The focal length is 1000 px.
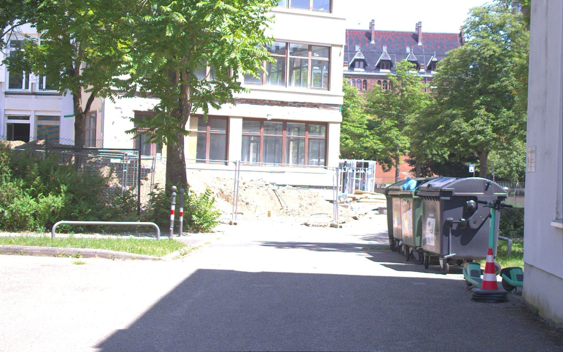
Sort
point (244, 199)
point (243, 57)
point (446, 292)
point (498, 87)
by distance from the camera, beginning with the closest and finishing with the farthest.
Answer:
1. point (446, 292)
2. point (243, 57)
3. point (244, 199)
4. point (498, 87)

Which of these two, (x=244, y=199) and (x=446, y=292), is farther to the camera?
(x=244, y=199)

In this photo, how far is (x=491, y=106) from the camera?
205 ft

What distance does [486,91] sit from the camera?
6814cm

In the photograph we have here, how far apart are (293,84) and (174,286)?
137 ft

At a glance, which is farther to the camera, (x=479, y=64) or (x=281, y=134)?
(x=479, y=64)

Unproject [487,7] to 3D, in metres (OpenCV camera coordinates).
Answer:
(13.53, -10.65, 65.41)

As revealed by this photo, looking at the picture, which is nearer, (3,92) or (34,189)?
(34,189)

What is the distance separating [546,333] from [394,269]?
238 inches

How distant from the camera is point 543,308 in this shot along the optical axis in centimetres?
1063

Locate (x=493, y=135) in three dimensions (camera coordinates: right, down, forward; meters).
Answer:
(13.31, -2.28, 62.65)

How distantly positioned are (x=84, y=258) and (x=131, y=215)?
736 cm

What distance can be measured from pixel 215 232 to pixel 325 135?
31.8 m

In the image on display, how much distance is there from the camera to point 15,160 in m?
21.6

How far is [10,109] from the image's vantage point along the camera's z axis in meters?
55.2

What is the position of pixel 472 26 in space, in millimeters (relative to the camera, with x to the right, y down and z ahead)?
(12332, -9253, 64349)

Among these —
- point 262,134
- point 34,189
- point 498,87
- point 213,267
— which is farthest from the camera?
point 498,87

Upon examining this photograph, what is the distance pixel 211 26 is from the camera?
67.2ft

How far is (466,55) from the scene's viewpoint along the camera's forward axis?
61924 mm

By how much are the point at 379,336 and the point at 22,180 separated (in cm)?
1464

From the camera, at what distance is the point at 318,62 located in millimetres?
54340

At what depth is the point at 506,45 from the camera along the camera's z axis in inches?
2442

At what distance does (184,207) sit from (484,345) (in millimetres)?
11504
